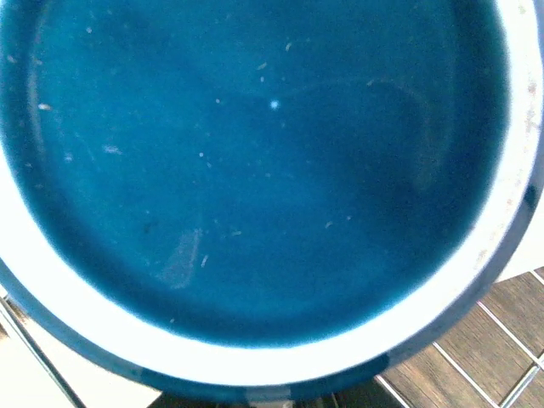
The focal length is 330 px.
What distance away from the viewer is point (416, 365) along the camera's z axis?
0.177 metres

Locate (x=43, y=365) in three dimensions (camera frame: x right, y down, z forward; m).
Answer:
(-0.115, 0.082, 0.166)

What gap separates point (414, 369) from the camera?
0.177 meters

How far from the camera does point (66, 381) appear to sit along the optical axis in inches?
6.54

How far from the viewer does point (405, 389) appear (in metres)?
0.175

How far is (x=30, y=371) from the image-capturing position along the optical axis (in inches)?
6.53

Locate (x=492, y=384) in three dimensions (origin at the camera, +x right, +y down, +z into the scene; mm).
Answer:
(121, 98, 178)

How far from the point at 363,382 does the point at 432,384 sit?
0.516ft

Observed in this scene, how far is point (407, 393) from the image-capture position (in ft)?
0.574

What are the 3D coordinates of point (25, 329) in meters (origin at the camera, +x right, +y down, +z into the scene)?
(-0.124, 0.064, 0.166)

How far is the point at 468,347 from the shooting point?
181 mm

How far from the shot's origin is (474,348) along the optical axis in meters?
0.181

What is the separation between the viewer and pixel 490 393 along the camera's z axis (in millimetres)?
178
